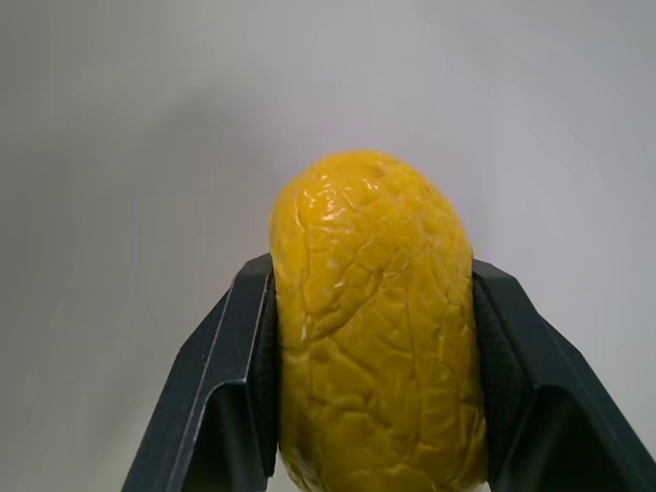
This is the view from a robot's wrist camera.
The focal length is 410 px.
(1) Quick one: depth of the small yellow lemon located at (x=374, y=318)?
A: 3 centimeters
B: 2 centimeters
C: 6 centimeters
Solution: C
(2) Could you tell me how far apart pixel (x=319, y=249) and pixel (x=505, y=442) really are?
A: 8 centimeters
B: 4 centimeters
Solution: B
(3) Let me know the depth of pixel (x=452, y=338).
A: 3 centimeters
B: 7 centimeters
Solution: B
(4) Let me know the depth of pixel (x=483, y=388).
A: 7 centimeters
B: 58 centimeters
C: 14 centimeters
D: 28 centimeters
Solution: A
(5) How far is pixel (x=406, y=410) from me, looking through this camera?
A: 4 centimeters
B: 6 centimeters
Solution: B
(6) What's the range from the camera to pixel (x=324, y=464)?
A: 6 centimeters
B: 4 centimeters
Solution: A
